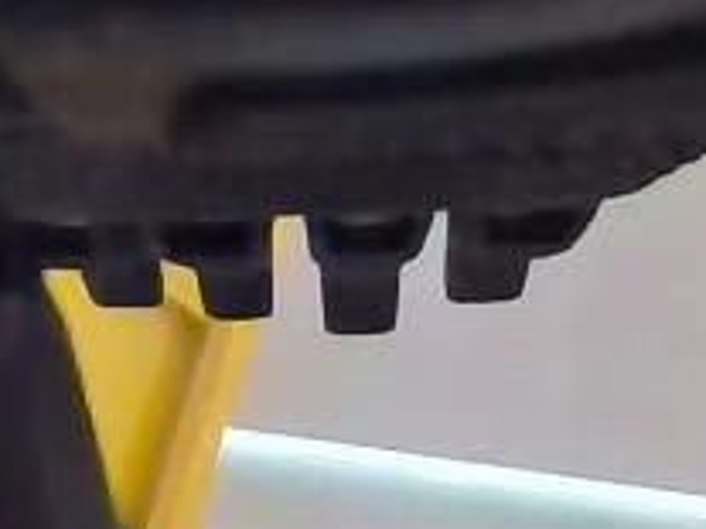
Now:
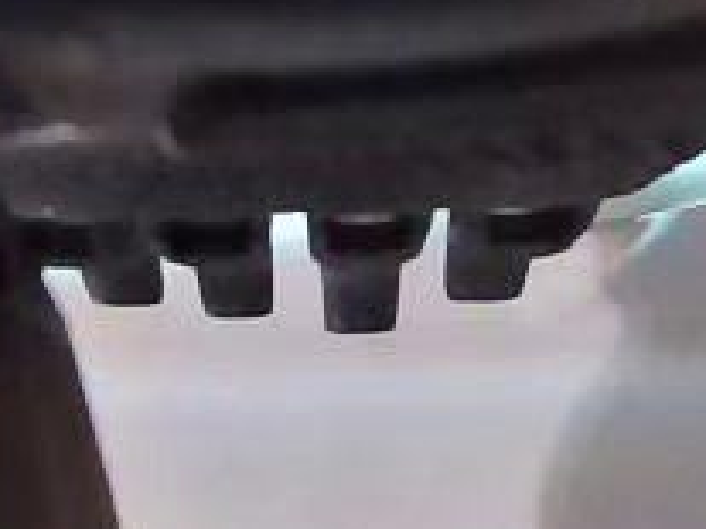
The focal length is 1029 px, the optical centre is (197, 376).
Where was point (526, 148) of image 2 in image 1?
on the gripper
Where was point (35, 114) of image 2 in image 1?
on the gripper
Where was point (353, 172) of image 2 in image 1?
on the gripper
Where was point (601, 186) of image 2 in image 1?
on the gripper
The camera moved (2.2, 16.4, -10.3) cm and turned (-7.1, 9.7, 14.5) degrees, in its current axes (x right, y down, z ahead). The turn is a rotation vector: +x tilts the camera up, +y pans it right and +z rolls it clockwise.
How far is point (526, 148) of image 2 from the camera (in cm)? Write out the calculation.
In image 1: it moves with the camera, so can't triangulate
Depth by eye ≈ 6.2 cm
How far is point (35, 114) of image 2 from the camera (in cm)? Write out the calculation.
In image 1: it moves with the camera, so can't triangulate
Depth by eye ≈ 5.8 cm
